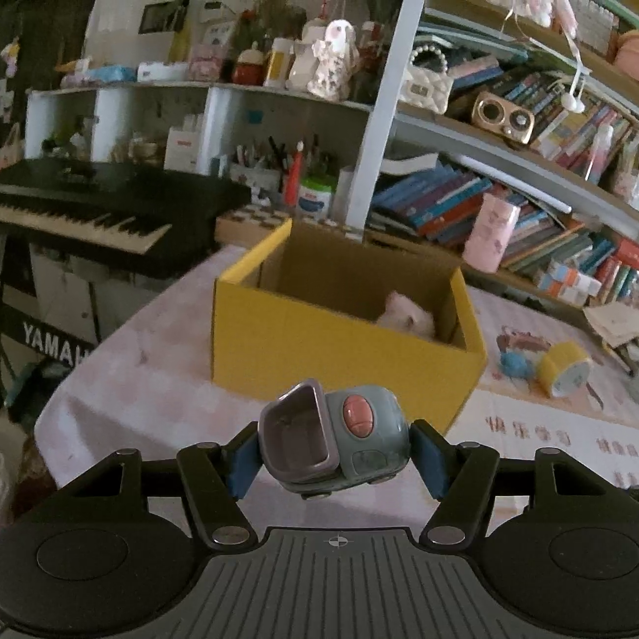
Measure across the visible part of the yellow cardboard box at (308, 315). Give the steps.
Physical span ≈ 23.7 cm
Opposite edges: (213, 298), (484, 348)
Span in the image = sqrt((484 - 213)^2 + (348 - 298)^2) = 276 px
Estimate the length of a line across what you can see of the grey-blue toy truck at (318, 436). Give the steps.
Physical span ≈ 5.4 cm
Opposite edges: (258, 451), (404, 416)
Span in the image = sqrt((404 - 258)^2 + (451 - 416)^2) = 150 px
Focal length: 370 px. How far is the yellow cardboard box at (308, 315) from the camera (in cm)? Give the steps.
Depth = focal length * physical span / span in the image = 370 * 23.7 / 276 = 31.8 cm
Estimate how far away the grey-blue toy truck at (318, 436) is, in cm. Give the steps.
Depth = focal length * physical span / span in the image = 370 * 5.4 / 150 = 13.3 cm
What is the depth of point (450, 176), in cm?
74.0
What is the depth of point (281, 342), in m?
0.309
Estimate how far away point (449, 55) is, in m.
0.566
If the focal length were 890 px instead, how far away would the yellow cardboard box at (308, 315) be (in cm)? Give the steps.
Depth = focal length * physical span / span in the image = 890 * 23.7 / 276 = 76.4 cm
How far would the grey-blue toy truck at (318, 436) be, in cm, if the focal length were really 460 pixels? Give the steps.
Depth = focal length * physical span / span in the image = 460 * 5.4 / 150 = 16.6 cm
